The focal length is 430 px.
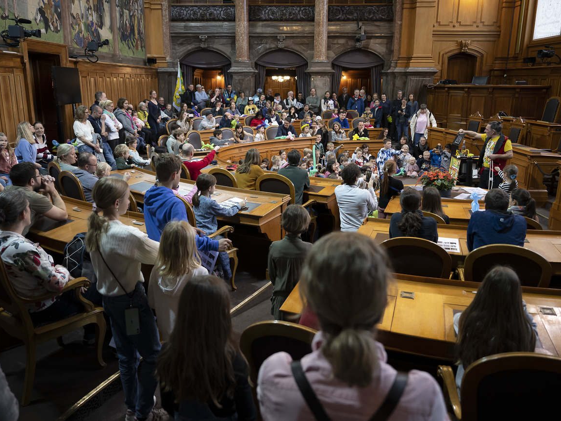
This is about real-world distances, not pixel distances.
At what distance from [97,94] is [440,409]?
9975 millimetres

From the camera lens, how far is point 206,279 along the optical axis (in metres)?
1.48

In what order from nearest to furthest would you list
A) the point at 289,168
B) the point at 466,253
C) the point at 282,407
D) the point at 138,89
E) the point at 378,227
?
the point at 282,407, the point at 466,253, the point at 378,227, the point at 289,168, the point at 138,89

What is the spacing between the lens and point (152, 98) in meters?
12.3

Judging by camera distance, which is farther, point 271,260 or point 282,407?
point 271,260

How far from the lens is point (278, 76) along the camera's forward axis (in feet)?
63.9

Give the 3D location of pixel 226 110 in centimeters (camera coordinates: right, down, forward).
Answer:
(-159, -293, 1246)

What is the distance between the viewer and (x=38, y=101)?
384 inches

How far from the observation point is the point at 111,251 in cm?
220

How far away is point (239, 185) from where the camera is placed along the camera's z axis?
18.4 feet

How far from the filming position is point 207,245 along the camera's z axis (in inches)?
119

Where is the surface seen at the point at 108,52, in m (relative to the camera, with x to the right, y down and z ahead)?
(-5.01, -4.59, 12.37)

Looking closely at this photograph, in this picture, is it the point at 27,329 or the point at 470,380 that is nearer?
the point at 470,380

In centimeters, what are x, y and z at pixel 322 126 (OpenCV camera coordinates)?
(114, -229, 1154)

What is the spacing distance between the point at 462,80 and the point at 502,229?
47.4ft

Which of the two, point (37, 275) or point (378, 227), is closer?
point (37, 275)

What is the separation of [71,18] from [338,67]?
964 centimetres

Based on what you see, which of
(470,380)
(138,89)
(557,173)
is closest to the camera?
(470,380)

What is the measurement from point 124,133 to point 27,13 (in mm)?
2811

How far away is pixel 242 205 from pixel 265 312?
1.12m

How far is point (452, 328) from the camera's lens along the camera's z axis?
2135mm

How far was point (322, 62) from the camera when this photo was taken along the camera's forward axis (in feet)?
51.4

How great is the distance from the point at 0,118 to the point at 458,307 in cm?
813
